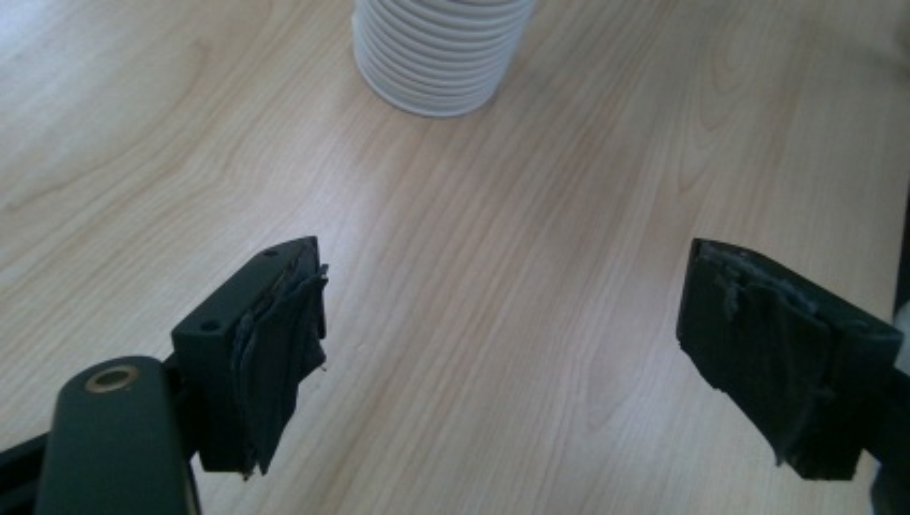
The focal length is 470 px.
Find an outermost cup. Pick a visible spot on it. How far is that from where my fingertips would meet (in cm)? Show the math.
Where the fingertips would meet: at (497, 284), depth ≈ 11.2 cm
Outermost cup: at (434, 46), depth ≈ 17.5 cm
Forward = object depth - fingertip depth = 17.5 - 11.2 = 6.3 cm
Right of the fingertips ≈ -1.8 cm
Down from the fingertips ≈ -8.6 cm
Total distance = sqrt(forward^2 + right^2 + down^2) = sqrt(6.3^2 + (-1.8)^2 + (-8.6)^2) = 10.8 cm
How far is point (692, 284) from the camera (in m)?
0.082
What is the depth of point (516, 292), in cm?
19.4
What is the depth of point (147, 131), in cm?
18.4
